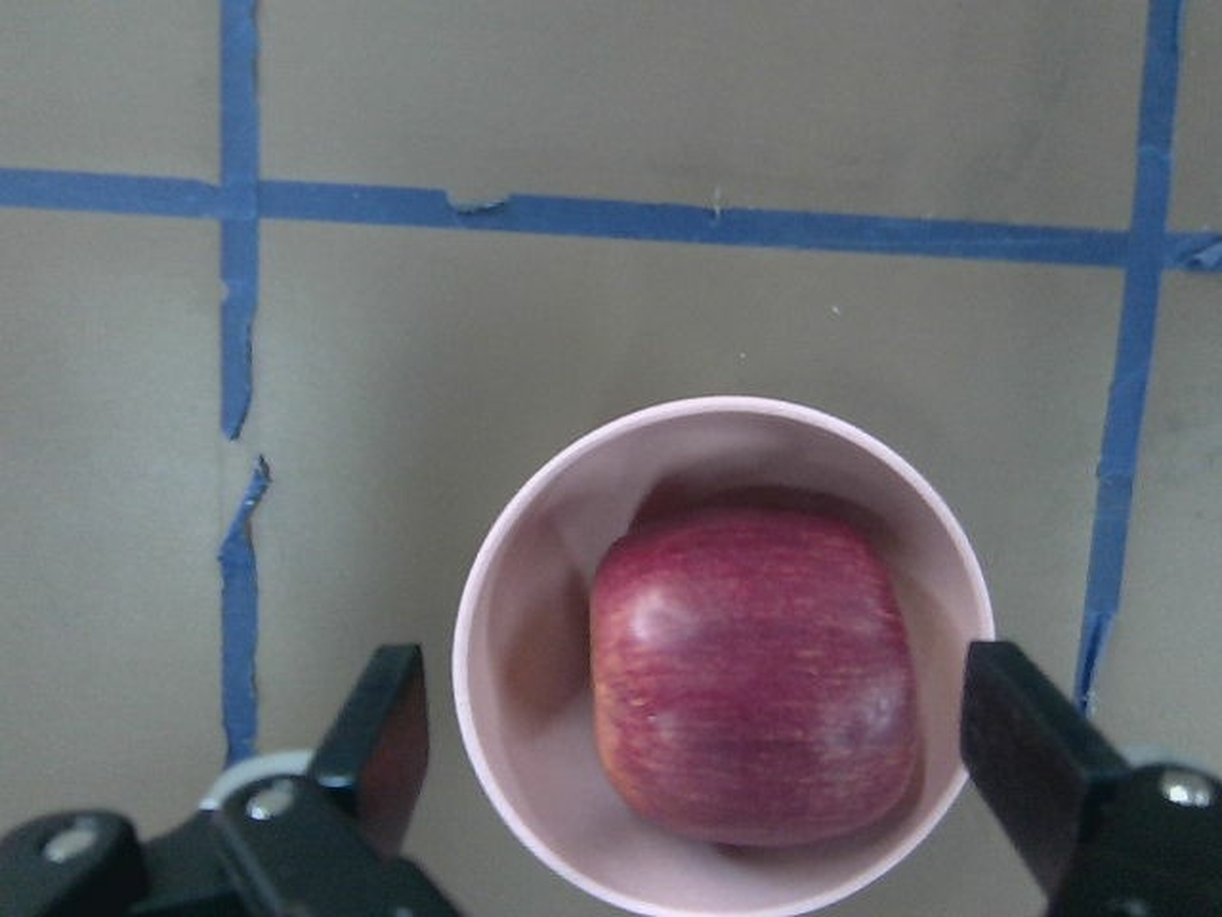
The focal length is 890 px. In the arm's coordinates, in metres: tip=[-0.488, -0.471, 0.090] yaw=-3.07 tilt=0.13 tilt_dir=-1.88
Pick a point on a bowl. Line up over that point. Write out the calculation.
Bowl: pixel (669, 457)
Where the gripper would land: (679, 634)
Offset right in the image: about 0.001 m
Offset up in the image: about 0.033 m
Image right, in the arm's axes = (cos(yaw), sin(yaw)) = (cos(-3.07), sin(-3.07)) = (-0.997, -0.072)
Image up, in the arm's axes = (-sin(yaw), cos(yaw)) = (0.072, -0.997)
Move = offset right * image right + offset up * image up = 0.001 * (-0.997, -0.072) + 0.033 * (0.072, -0.997) = (0.001, -0.033) m
Goal = tip + move = (-0.488, -0.471) + (0.001, -0.033) = (-0.487, -0.504) m
Length of the move = sqrt(0.001^2 + (-0.033)^2) = 0.033 m
Lined up already (within 0.02 m)? 0.033 >= 0.02, so no
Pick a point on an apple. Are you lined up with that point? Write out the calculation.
Apple: pixel (753, 677)
Where the gripper would land: (679, 634)
Offset right in the image: about 0.015 m
Offset up in the image: about -0.009 m
Image right, in the arm's axes = (cos(yaw), sin(yaw)) = (cos(-3.07), sin(-3.07)) = (-0.997, -0.072)
Image up, in the arm's axes = (-sin(yaw), cos(yaw)) = (0.072, -0.997)
Move = offset right * image right + offset up * image up = 0.015 * (-0.997, -0.072) + (-0.009) * (0.072, -0.997) = (-0.016, 0.008) m
Goal = tip + move = (-0.488, -0.471) + (-0.016, 0.008) = (-0.504, -0.463) m
Length of the move = sqrt((-0.016)^2 + 0.008^2) = 0.018 m
Lined up (within 0.02 m)? 0.018 < 0.02, so yes
